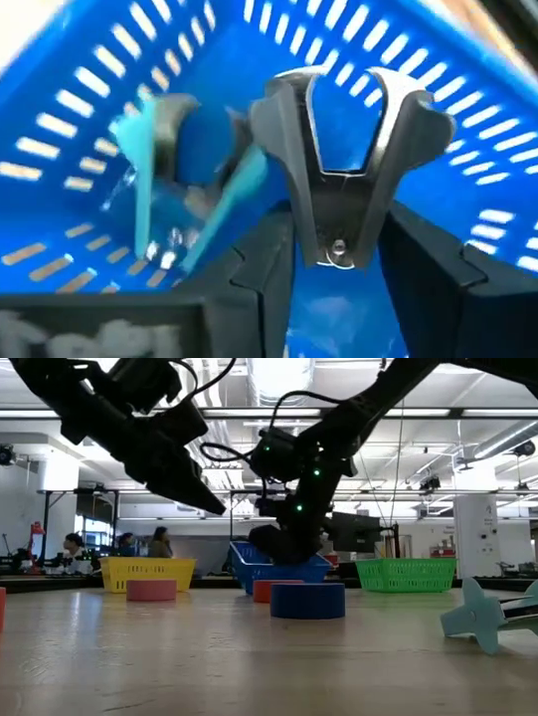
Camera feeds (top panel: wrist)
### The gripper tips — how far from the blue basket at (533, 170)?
0.076 m.

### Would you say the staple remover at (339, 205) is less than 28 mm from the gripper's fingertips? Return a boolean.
True

